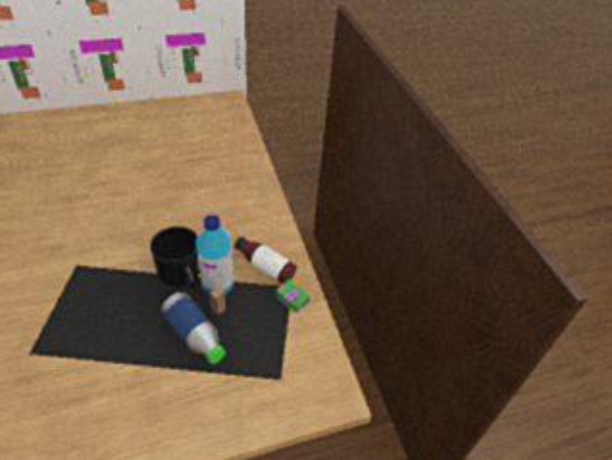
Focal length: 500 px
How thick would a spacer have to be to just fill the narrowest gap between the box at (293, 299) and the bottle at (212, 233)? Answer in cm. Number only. 9
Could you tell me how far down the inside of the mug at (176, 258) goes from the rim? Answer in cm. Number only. 8
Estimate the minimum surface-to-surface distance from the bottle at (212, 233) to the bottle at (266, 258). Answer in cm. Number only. 4
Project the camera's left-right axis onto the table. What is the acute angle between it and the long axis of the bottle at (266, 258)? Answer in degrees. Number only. 36
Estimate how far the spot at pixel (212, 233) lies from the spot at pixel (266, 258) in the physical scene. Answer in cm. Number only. 16
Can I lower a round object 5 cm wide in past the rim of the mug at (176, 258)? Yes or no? Yes
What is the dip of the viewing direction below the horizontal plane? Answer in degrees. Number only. 47
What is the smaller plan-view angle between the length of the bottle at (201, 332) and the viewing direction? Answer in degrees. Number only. 45
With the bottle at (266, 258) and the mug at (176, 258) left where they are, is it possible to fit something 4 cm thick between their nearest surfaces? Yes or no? Yes
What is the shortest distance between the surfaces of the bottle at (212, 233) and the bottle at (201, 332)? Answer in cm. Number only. 4
